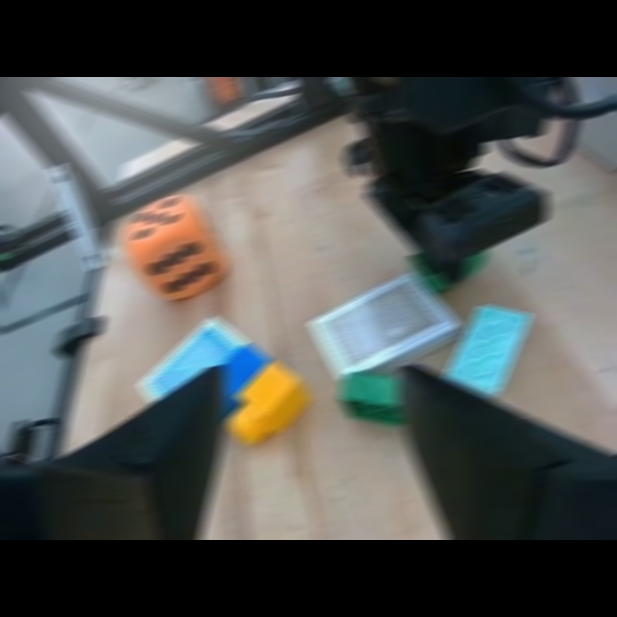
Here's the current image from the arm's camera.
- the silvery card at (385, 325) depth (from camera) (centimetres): 31.4
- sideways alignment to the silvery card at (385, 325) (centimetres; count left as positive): -7.5
